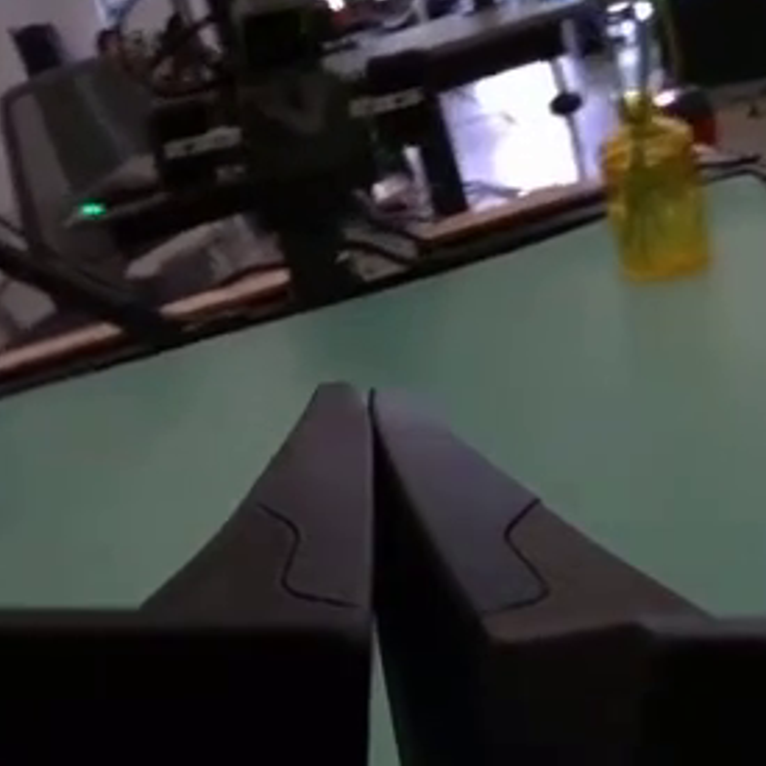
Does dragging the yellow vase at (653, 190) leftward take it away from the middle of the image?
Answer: no
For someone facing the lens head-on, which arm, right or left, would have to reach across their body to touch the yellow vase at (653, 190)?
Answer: right
